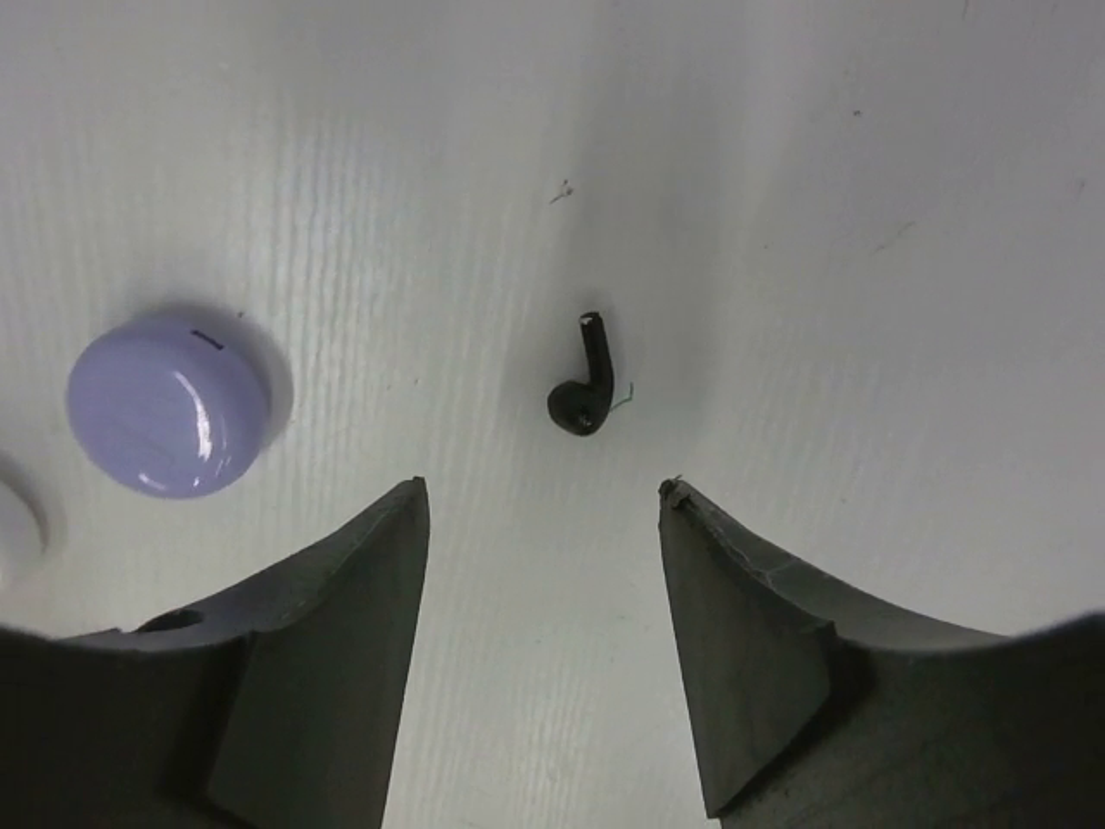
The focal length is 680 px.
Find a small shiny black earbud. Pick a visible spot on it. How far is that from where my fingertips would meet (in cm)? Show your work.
Where the fingertips would meet: pixel (544, 493), depth ≈ 14.9 cm
Small shiny black earbud: pixel (577, 405), depth ≈ 17.8 cm
Ahead = object depth - fingertip depth = 17.8 - 14.9 = 2.9 cm
Right of the fingertips ≈ 0.8 cm
Down from the fingertips ≈ -2.0 cm
Straight-line distance = √(ahead² + right² + down²) = √(2.9² + 0.8² + (-2.0)²) = 3.6 cm
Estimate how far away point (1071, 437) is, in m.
0.187
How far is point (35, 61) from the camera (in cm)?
15.5
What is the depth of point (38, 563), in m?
0.208
